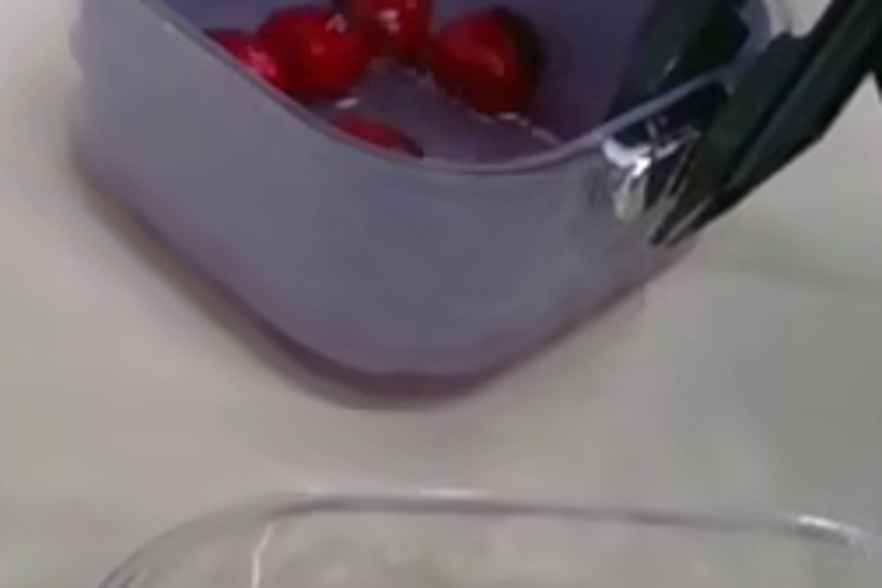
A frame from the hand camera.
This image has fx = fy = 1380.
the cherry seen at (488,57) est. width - 1.2 inches
